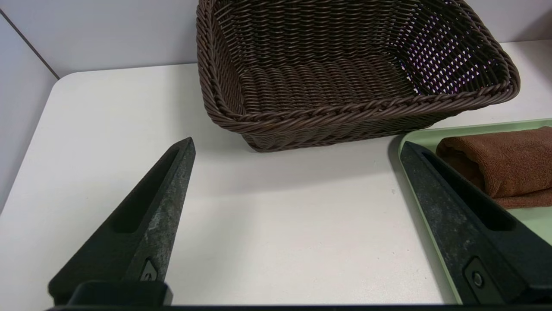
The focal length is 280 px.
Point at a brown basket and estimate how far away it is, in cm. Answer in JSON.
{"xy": [328, 71], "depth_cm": 38.2}
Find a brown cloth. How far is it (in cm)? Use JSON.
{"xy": [503, 160], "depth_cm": 25.1}
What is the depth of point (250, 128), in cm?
22.3
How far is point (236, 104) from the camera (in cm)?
30.9
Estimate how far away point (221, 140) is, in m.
0.332
